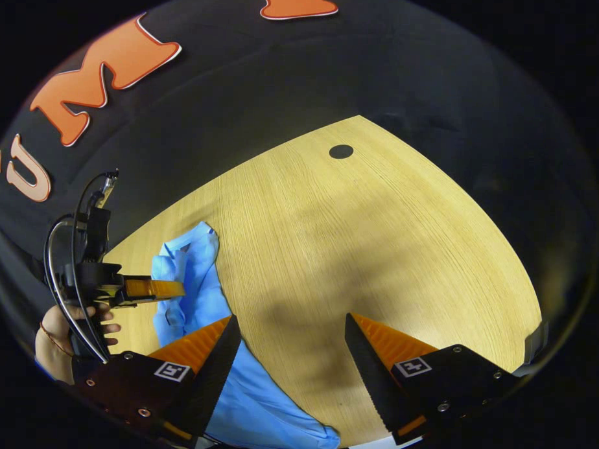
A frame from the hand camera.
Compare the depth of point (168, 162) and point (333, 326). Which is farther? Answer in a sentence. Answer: That would be point (168, 162).
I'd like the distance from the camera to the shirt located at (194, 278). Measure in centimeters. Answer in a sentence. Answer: I'd say 35.7 centimetres.
